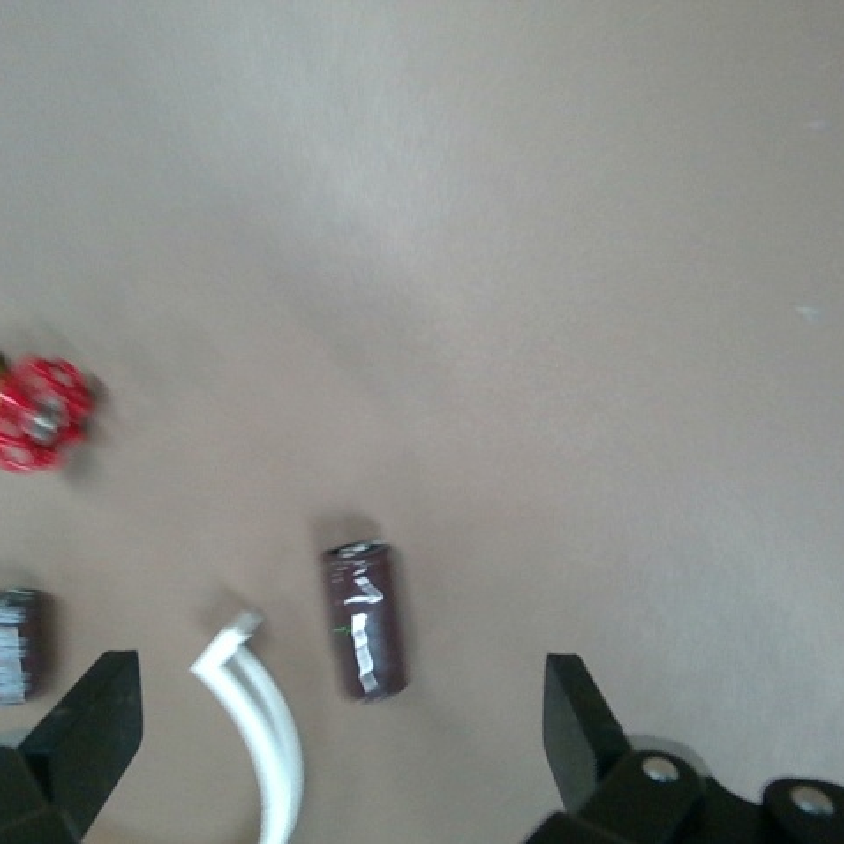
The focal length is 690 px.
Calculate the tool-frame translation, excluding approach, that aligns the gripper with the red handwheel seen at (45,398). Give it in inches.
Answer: Aligning the claw with the red handwheel seen at (45,398) in the gripper's own frame takes 5.2 in left and 2.6 in up.
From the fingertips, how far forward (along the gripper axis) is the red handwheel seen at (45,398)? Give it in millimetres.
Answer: Measured along the approach axis, the fingertips are short of the red handwheel seen at (45,398) by 124 mm.
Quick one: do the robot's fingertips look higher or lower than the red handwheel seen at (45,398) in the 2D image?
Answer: In the 2D image, the robot's fingertips appear lower than the red handwheel seen at (45,398).
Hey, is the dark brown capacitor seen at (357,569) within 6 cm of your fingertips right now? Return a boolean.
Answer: false
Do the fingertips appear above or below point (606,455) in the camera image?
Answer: The fingertips appear below point (606,455) in the camera image.
